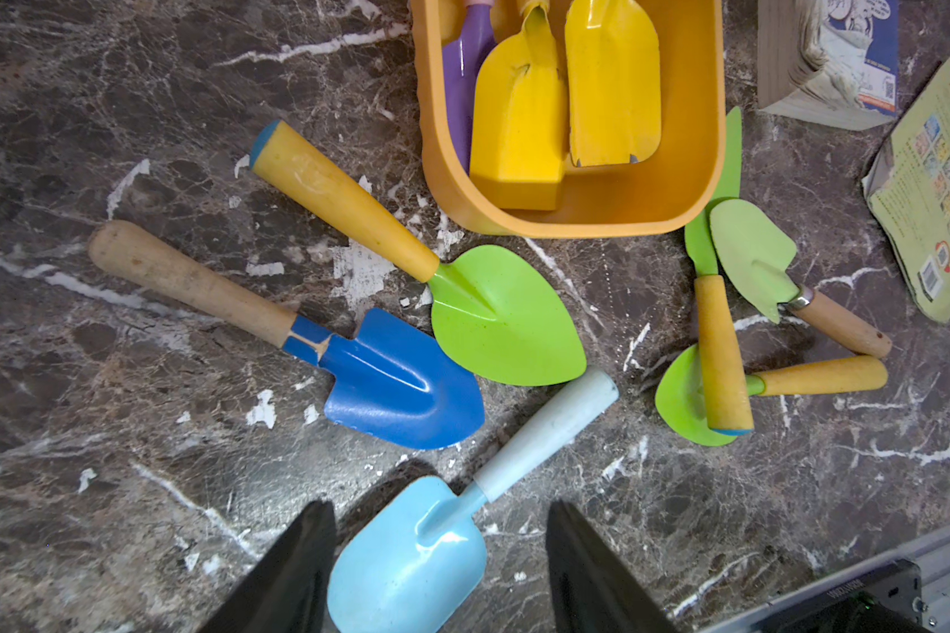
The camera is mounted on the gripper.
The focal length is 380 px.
Operator: Looking down the gripper's axis, how far ahead of the tips is the pale blue shovel at (416,555)? Tell me briefly.
Robot: Roughly 73mm.
Operator: Where do I need to move, side to side and up and down, to be pointing at the pale blue shovel at (416,555)? Answer in a sentence.
Robot: It needs 14mm to the left and 132mm down.
